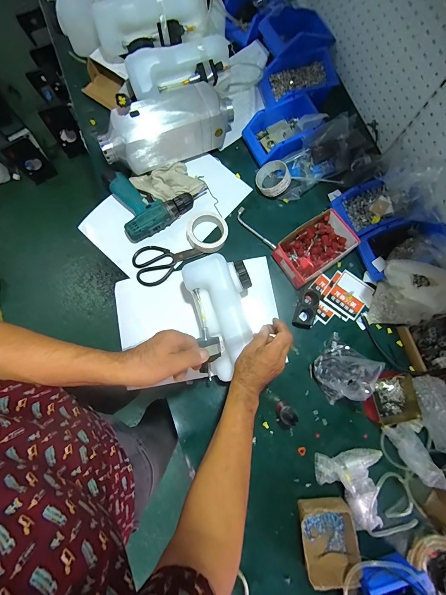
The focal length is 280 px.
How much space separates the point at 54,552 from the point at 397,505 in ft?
2.275

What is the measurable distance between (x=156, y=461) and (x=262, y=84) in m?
1.043

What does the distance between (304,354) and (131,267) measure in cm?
48.0

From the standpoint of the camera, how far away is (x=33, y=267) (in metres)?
1.467

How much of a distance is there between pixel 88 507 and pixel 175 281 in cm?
49.6

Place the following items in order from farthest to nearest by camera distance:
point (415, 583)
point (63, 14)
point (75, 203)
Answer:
1. point (75, 203)
2. point (63, 14)
3. point (415, 583)

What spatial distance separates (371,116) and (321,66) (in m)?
0.194

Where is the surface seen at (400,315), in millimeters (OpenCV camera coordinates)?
(409, 41, 635)

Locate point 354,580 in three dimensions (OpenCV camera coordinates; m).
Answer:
(0.248, 0.536, 0.523)

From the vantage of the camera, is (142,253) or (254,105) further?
(254,105)

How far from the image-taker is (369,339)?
2.205 feet

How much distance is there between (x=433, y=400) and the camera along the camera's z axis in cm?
58.9

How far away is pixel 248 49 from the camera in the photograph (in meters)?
0.807

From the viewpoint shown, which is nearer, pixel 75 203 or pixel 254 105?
pixel 254 105

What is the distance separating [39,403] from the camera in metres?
0.346

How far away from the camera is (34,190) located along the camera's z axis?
147.9cm

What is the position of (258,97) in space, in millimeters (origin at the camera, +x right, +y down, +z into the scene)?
(103, -577, 799)

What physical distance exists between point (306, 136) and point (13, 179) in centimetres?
155.5

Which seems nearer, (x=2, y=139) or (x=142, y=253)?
(x=142, y=253)

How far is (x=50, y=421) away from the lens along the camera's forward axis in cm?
35.0

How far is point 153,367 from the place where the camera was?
38.2 centimetres

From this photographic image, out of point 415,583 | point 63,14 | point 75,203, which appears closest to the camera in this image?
point 415,583

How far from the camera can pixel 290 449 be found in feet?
2.046
